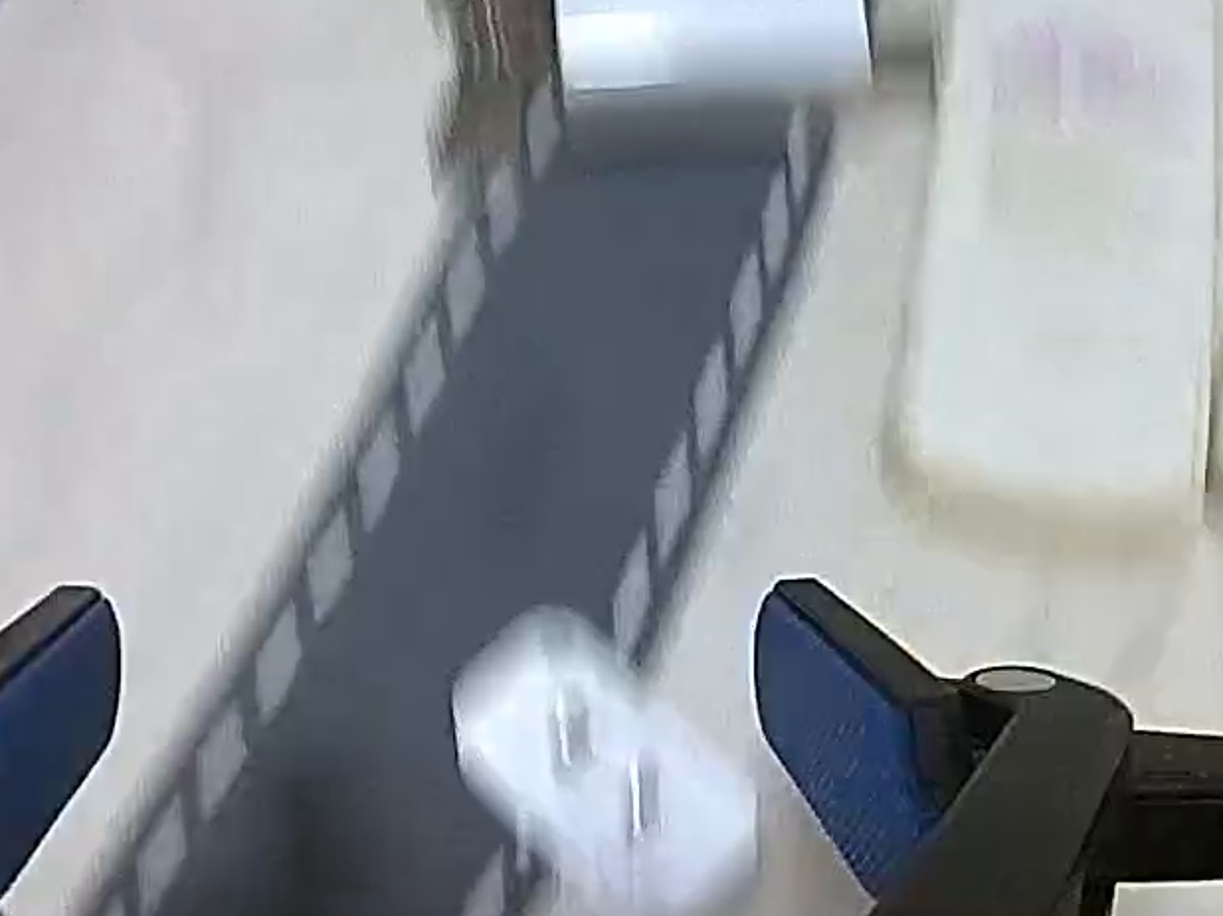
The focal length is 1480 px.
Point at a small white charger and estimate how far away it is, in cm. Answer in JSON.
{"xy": [608, 792], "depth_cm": 21.3}
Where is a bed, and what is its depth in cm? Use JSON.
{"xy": [97, 181], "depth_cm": 28.1}
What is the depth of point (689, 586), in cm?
23.0
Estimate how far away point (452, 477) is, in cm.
24.6
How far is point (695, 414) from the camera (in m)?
0.245
